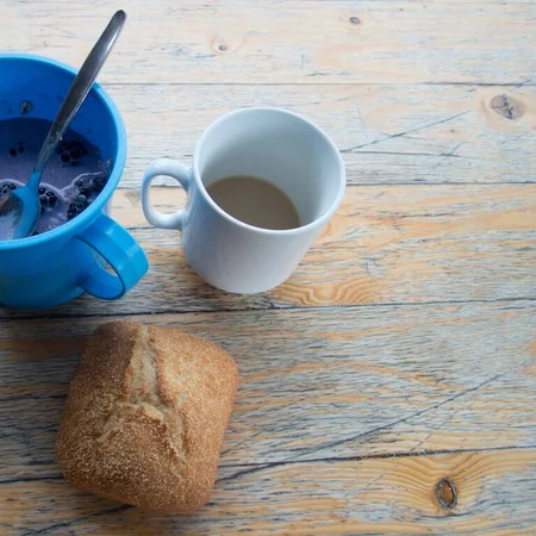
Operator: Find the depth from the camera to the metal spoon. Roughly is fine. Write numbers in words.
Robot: fifty-three centimetres
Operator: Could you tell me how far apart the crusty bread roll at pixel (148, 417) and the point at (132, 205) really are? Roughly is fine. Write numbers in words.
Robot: sixteen centimetres
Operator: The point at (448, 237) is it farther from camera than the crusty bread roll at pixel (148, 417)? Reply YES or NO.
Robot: YES
